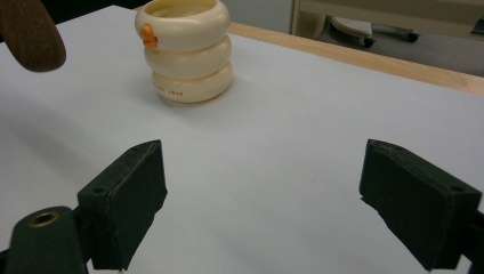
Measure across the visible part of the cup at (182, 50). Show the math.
Real size ≈ 9.5 cm
Opposite edges: (144, 52), (231, 48)
Apparent size = √((231 − 144)² + (52 − 48)²) = 87 px
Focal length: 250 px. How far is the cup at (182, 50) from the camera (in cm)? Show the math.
Distance = focal length × real size / apparent size = 250 × 9.5 / 87 = 27.3 cm
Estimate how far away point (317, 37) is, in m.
1.836
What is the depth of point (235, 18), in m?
1.623
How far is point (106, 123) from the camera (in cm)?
28.1
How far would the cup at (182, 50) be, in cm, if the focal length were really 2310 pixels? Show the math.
Distance = focal length × real size / apparent size = 2310 × 9.5 / 87 = 252.2 cm
